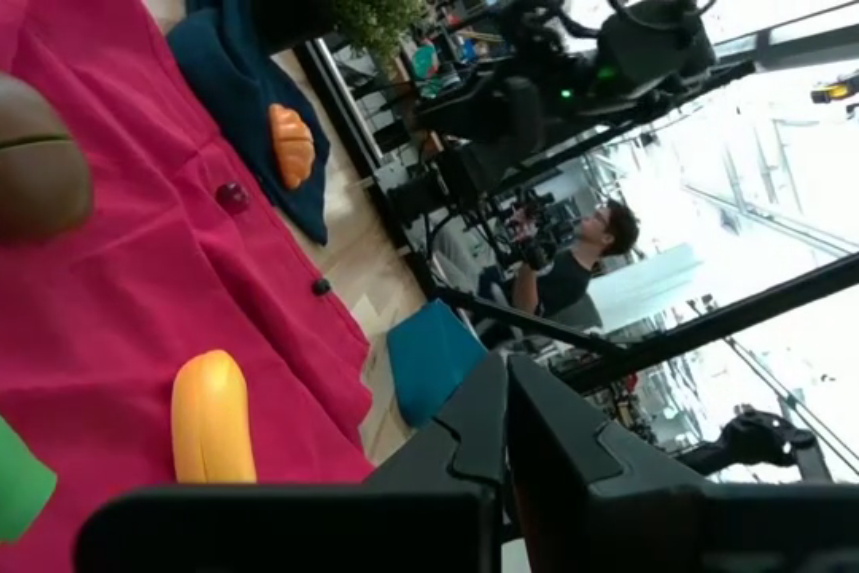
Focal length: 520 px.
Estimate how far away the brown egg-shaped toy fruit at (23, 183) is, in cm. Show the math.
Real span ≈ 6.1 cm
Edge pixels: (23, 81), (23, 241)
Span in pixels = 241 - 81 = 160 px
Distance = focal length × real span / span in pixels = 520 × 6.1 / 160 = 19.8 cm
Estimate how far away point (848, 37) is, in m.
2.246
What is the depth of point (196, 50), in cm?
39.6
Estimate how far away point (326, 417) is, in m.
0.360
